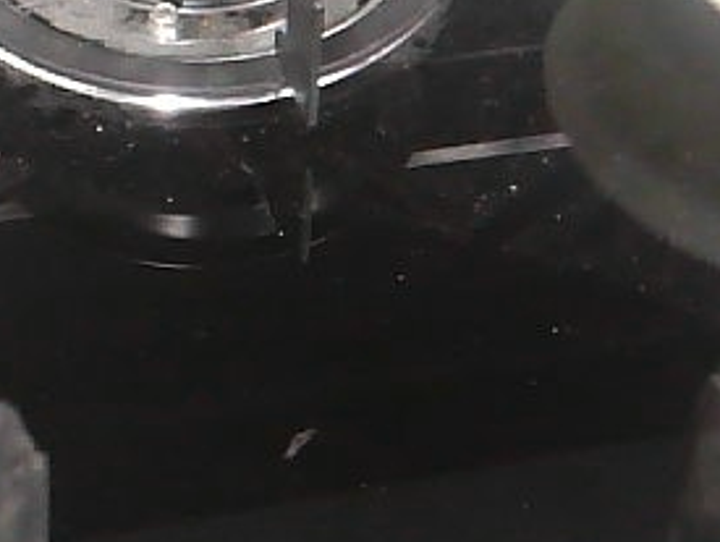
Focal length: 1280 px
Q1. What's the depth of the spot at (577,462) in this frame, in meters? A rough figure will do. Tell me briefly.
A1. Relative to the camera, the spot at (577,462) sits at a depth of 0.32 meters.

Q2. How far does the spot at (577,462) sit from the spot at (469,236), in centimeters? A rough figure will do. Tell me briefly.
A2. The distance from the spot at (469,236) to the spot at (577,462) is 7 centimeters.

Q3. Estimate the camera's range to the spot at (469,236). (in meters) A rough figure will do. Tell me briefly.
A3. The spot at (469,236) sits 0.35 meters from the camera.

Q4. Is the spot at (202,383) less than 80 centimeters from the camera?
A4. Yep

